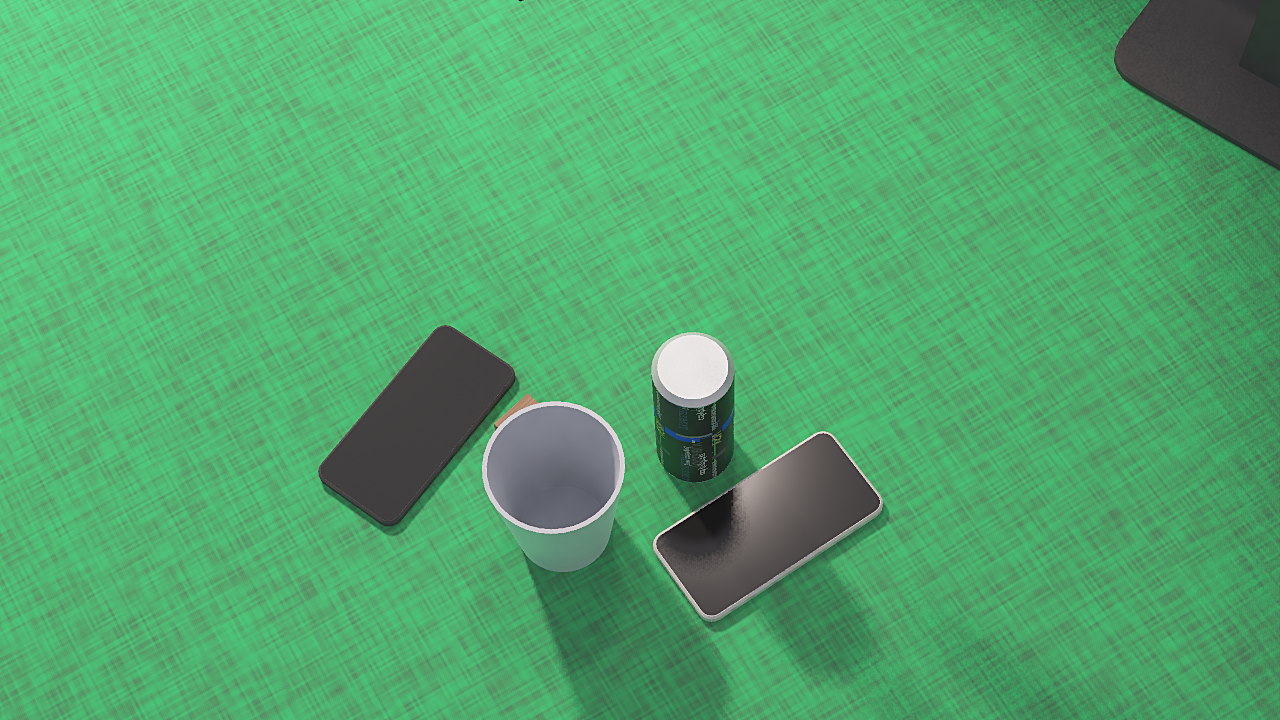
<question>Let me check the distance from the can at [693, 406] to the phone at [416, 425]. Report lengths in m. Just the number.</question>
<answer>0.23</answer>
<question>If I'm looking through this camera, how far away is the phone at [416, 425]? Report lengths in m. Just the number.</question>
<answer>1.62</answer>
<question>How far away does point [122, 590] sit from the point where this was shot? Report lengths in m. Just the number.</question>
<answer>1.58</answer>
